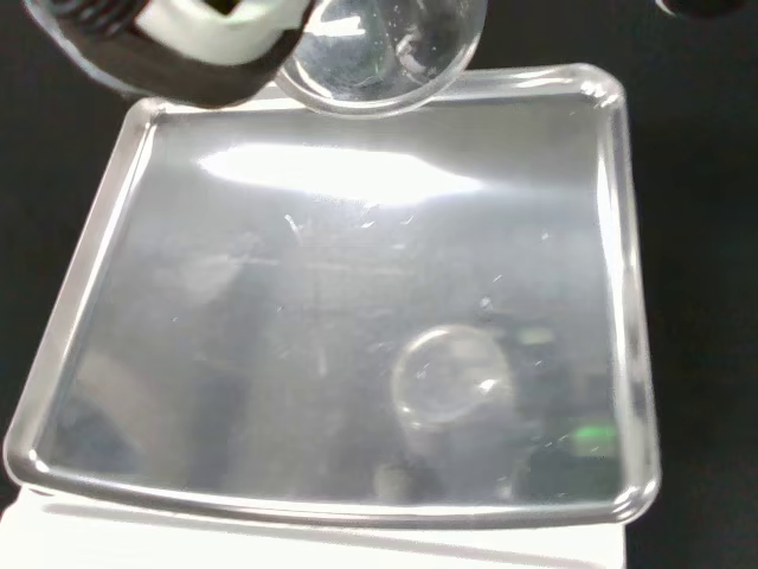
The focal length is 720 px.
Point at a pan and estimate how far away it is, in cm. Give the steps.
Location: (354, 296)
Edges: (50, 323), (639, 293)
Size in pixels = sqrt((639 - 50)**2 + (323 - 293)**2) = 590 px
Physical size ~ 19.0 cm
Distance = focal length * physical size / size in pixels = 720 * 19.0 / 590 = 23.2 cm
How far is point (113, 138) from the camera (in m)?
0.289
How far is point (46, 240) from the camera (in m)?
0.268
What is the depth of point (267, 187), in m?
0.261
